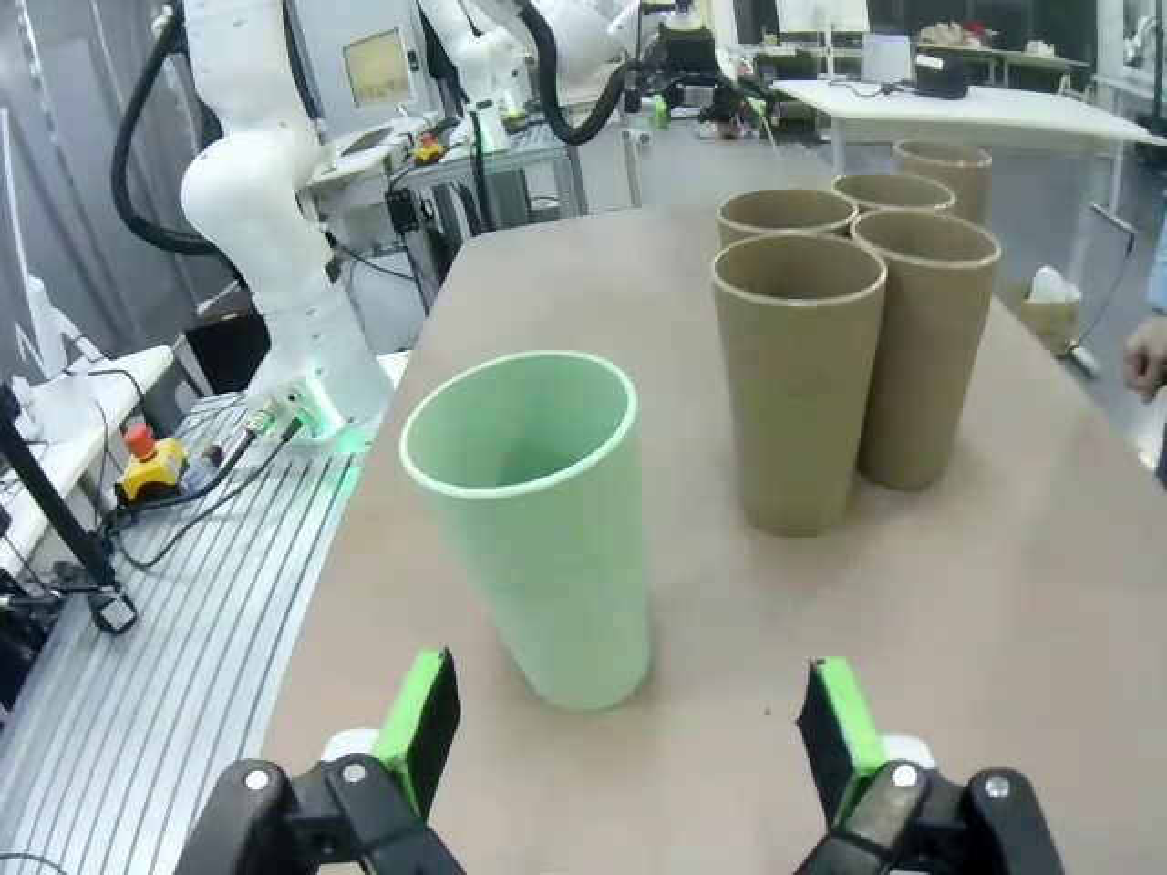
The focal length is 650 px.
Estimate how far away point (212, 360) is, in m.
2.100
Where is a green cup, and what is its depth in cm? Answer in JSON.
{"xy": [538, 520], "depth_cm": 21.3}
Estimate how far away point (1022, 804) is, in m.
0.069
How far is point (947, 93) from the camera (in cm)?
145.8
